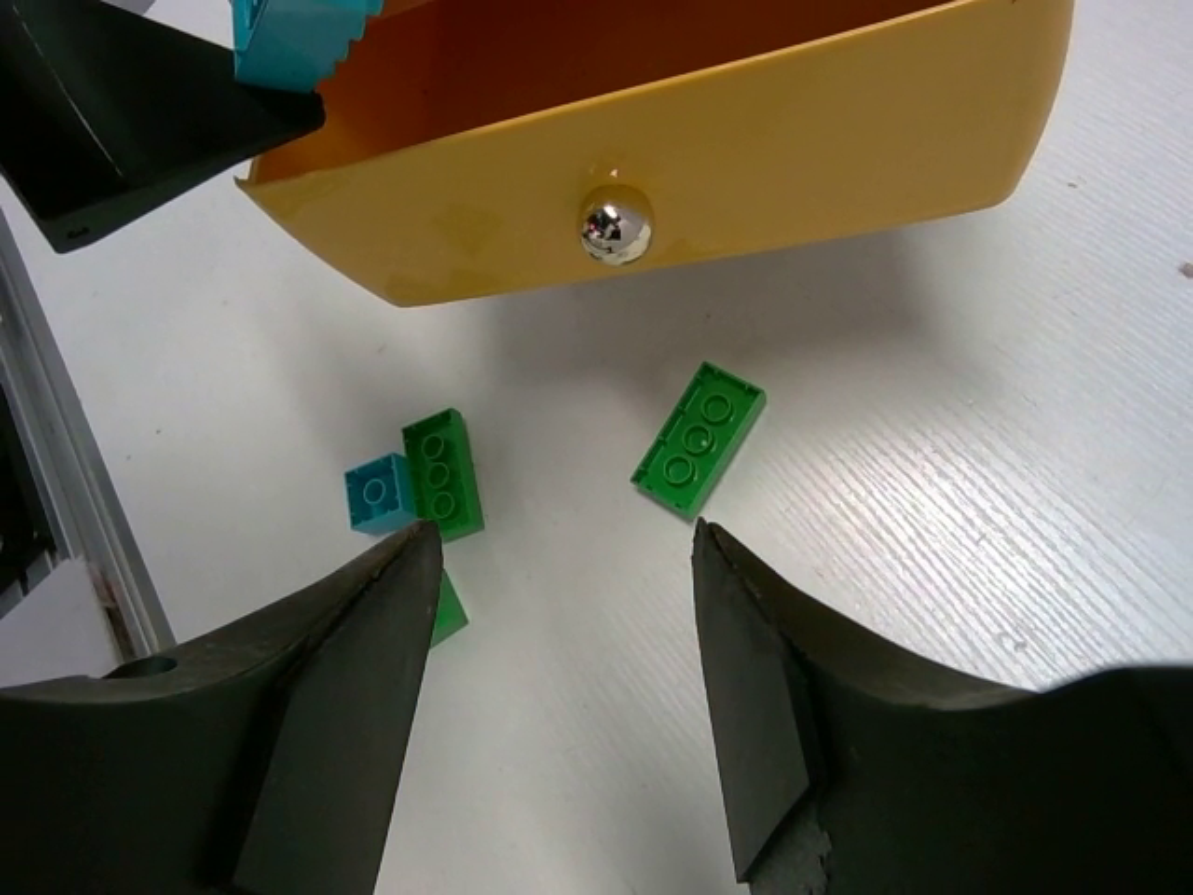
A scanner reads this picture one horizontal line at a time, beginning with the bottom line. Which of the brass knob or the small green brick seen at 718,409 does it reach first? the small green brick
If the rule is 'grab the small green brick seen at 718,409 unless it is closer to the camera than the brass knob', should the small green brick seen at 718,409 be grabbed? yes
